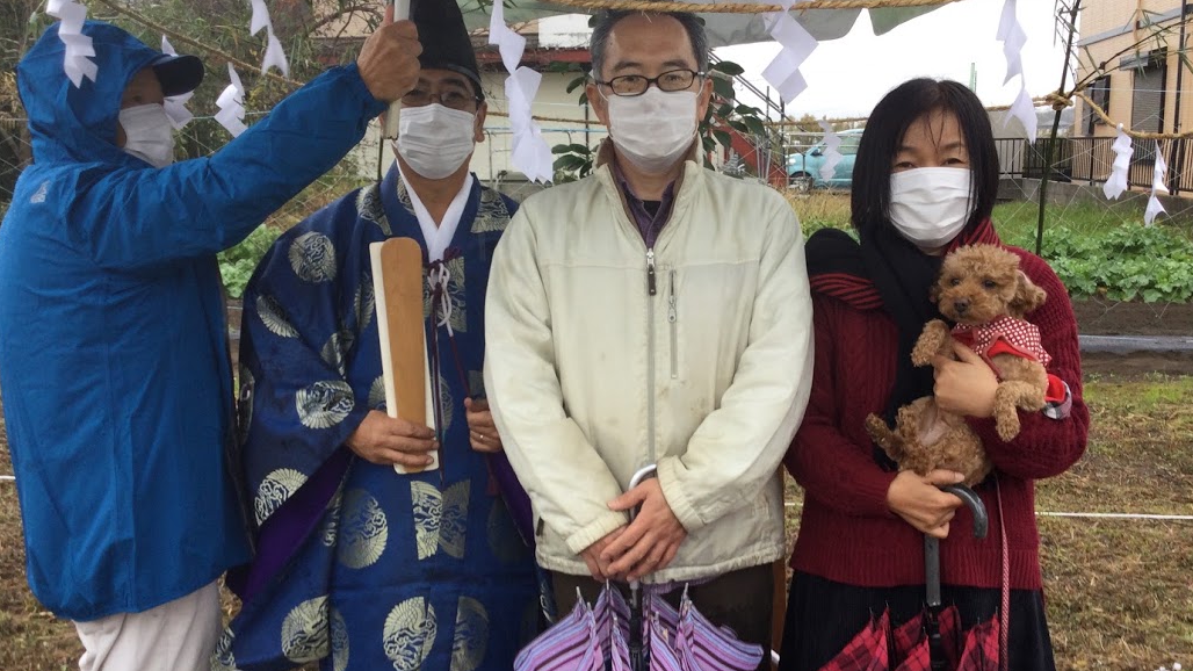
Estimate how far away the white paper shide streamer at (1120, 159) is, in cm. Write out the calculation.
Opposite edges: (1122, 124), (1106, 198)
Physical size ≈ 18.5 cm
Size in pixels = √((1122 − 1106)² + (198 − 124)²) = 76 px
Focal length ≈ 1070 px
Distance from the camera = focal length × physical size ÷ size in pixels = 1070 × 18.5 ÷ 76 = 260.5 cm
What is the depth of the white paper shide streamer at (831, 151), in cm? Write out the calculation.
Opposite edges: (829, 123), (825, 182)
Physical size ≈ 17.0 cm
Size in pixels = √((829 − 825)² + (182 − 123)²) = 59 px
Distance from the camera = focal length × physical size ÷ size in pixels = 1070 × 17.0 ÷ 59 = 308.3 cm
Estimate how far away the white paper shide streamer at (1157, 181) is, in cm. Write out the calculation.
Opposite edges: (1160, 146), (1147, 226)
Physical size ≈ 18.3 cm
Size in pixels = √((1160 − 1147)² + (226 − 146)²) = 81 px
Distance from the camera = focal length × physical size ÷ size in pixels = 1070 × 18.3 ÷ 81 = 241.7 cm
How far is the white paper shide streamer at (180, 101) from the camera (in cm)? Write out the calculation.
Opposite edges: (168, 40), (172, 128)
Physical size ≈ 19.4 cm
Size in pixels = √((172 − 168)² + (128 − 40)²) = 88 px
Distance from the camera = focal length × physical size ÷ size in pixels = 1070 × 19.4 ÷ 88 = 235.9 cm
